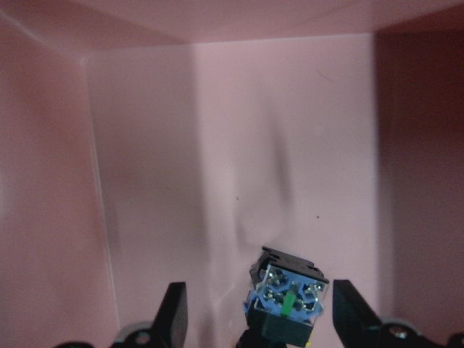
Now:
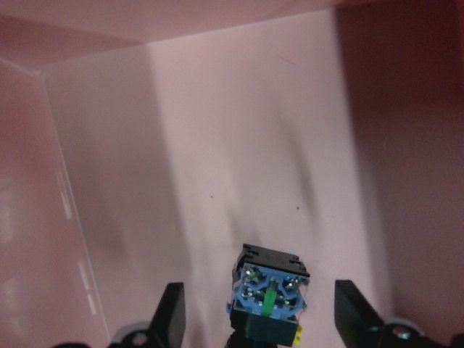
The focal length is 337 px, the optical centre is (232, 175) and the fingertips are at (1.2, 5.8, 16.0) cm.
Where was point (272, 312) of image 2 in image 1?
[289, 314]
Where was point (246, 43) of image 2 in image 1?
[288, 55]
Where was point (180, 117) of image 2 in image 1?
[216, 119]
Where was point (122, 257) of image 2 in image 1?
[143, 249]
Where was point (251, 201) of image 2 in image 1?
[275, 207]
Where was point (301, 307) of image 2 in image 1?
[317, 311]
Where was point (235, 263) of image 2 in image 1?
[254, 264]
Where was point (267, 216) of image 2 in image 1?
[288, 222]
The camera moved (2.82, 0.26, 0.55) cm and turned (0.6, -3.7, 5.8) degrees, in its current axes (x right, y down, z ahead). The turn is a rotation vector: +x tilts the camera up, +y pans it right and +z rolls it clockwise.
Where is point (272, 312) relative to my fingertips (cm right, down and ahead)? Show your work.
In image 1: (289, 314)
Lens distortion: small
Without the rotation = (289, 314) rotated by (-0.6, 3.7, -5.8) degrees = (326, 312)
Disparity in x = 326 - 272 = 54 px
Pixels from centre = 326 - 232 = 94 px
Depth = (focal length × move right - pixels from centre × move ahead) / disparity = (337 × 2.82 - 94 × 0.55) / 54 = (950.34 - 51.7) / 54 = 898.64 / 54 = 16.6 cm
Right of the camera = (x - centre x) × depth / focal length = (272 - 232) × 16.6 / 337 = 2.0 cm
Down from the camera = (y - centre y) × depth / focal length = (312 - 175) × 16.6 / 337 = 6.7 cm
Offset = (right, down, depth) - fingertips = (2.0, 6.7, 16.6) - (1.2, 5.8, 16.0) = (0.8, 0.9, 0.6) cm
Between the fingers? maybe
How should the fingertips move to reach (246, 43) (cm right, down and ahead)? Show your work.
In image 1: (288, 55)
Lens distortion: small
Without the rotation = (288, 55) rotated by (-0.6, 3.7, -5.8) degrees = (298, 51)
Disparity in x = 298 - 246 = 52 px
Pixels from centre = 298 - 232 = 66 px
Depth = (focal length × move right - pixels from centre × move ahead) / disparity = (337 × 2.82 - 66 × 0.55) / 52 = (950.34 - 36.3) / 52 = 914.04 / 52 = 17.6 cm
Right of the camera = (x - centre x) × depth / focal length = (246 - 232) × 17.6 / 337 = 0.7 cm
Down from the camera = (y - centre y) × depth / focal length = (43 - 175) × 17.6 / 337 = -6.9 cm
Offset = (right, down, depth) - fingertips = (0.7, -6.9, 17.6) - (1.2, 5.8, 16.0) = (-0.5, -12.7, 1.6) cm
Between the fingers? no
